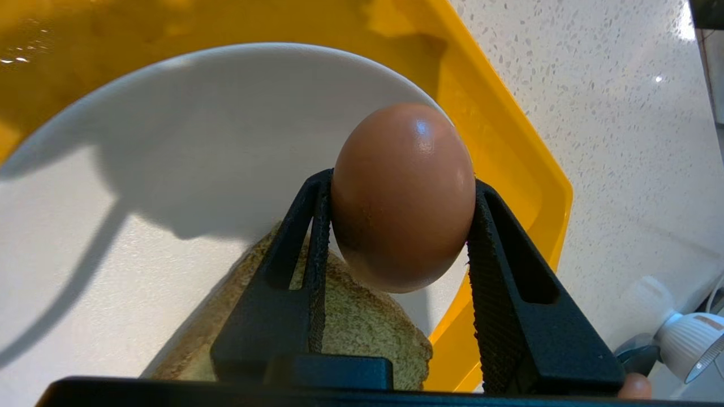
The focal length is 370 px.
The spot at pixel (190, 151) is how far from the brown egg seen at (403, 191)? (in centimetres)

Estimated: 6.5 centimetres.

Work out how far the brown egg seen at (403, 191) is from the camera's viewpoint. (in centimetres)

About 9.5 centimetres.

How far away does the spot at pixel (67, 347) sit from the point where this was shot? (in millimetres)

Approximately 120 millimetres.

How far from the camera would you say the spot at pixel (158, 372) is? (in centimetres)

Looks like 14.0 centimetres.

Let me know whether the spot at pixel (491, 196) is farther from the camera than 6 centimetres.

Yes.

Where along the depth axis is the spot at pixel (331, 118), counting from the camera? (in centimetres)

It's 12.4 centimetres away.

